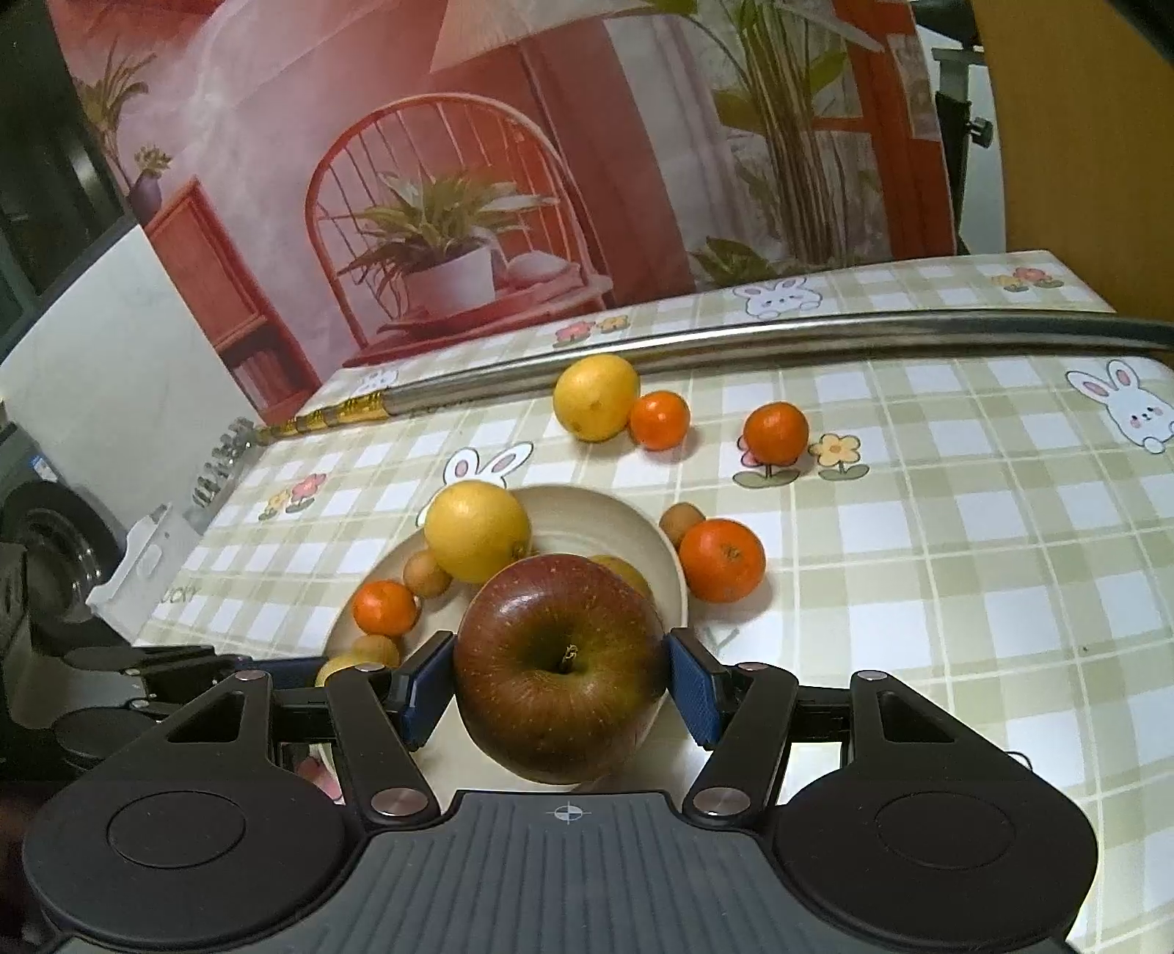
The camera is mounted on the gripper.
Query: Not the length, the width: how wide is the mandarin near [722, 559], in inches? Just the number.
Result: 1.4
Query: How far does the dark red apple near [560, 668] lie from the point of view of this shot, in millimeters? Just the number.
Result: 127
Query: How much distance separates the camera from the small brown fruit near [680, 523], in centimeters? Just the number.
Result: 26.0
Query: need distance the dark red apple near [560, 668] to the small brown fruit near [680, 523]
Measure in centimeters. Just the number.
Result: 14.7
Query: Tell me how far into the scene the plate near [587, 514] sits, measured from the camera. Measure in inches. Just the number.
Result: 11.6
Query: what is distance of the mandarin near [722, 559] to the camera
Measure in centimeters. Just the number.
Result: 22.7
